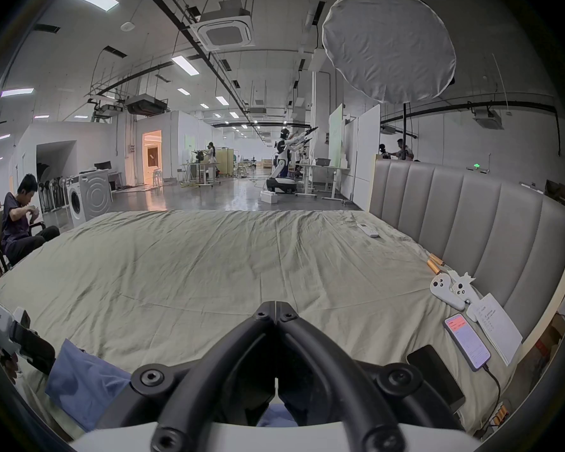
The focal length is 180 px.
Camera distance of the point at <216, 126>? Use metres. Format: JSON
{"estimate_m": 6.465}

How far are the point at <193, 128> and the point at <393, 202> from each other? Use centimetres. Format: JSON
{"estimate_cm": 813.4}

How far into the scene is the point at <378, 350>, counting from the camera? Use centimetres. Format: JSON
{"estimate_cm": 24.5}

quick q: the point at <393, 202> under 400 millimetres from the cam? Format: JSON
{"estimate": false}

